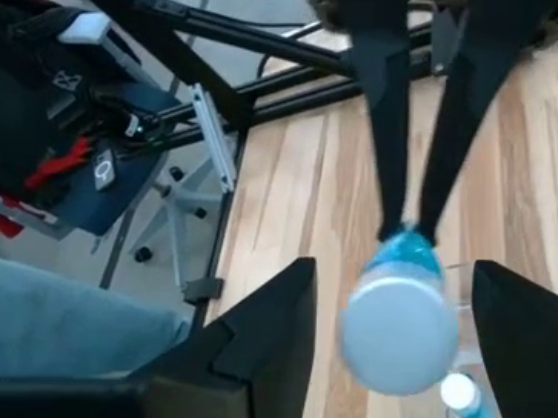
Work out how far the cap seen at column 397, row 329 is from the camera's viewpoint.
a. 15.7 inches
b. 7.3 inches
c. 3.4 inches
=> c. 3.4 inches
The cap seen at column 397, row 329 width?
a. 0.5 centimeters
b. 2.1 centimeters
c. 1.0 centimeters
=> b. 2.1 centimeters
